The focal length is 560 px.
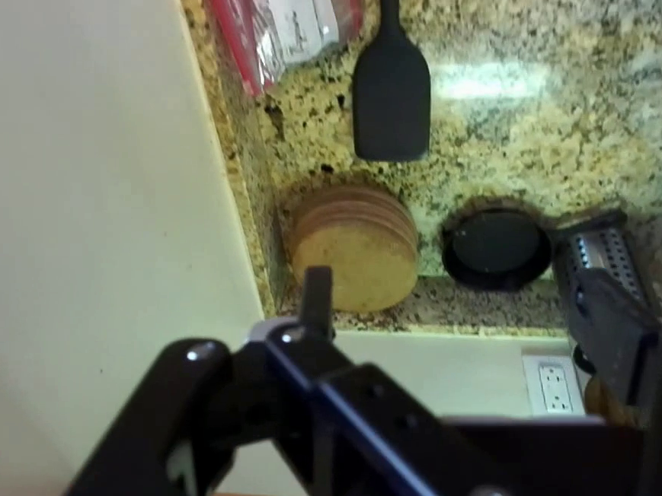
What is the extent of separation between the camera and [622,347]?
13.0cm

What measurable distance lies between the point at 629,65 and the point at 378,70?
29.1cm

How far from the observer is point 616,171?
0.726 metres

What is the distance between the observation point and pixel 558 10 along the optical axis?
1.981ft

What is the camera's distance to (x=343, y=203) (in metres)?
0.751

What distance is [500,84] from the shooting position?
665mm

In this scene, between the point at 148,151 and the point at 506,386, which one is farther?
the point at 506,386

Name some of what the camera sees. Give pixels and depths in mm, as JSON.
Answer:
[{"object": "spatula", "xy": [392, 97], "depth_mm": 671}]

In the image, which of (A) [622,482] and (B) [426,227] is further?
(B) [426,227]

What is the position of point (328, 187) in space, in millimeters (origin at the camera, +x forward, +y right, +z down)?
(793, -3, -86)

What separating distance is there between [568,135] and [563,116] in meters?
0.028

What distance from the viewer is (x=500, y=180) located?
0.754m

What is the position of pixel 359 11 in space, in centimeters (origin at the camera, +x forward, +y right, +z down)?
(59.8, 3.1, -25.3)

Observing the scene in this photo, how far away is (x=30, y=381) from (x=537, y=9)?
1.941 feet

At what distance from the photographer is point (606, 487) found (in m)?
0.081

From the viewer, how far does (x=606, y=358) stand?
0.141 meters

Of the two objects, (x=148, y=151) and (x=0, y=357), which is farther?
(x=148, y=151)

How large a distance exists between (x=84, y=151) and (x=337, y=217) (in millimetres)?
392
